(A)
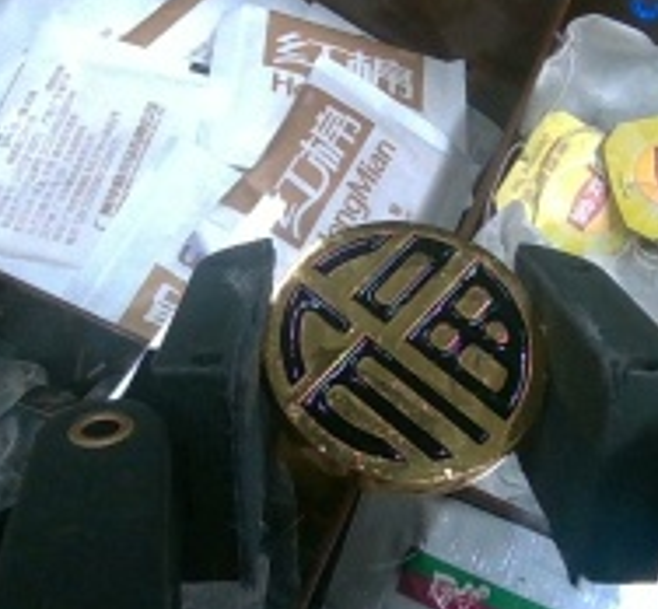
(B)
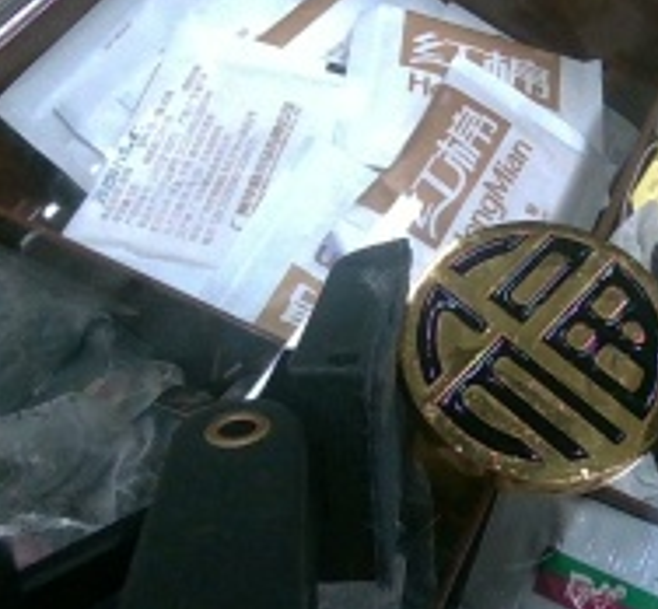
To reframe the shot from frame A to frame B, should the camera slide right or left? Left.
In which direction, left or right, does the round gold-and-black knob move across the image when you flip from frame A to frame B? Right.
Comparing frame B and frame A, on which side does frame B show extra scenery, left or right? Left.
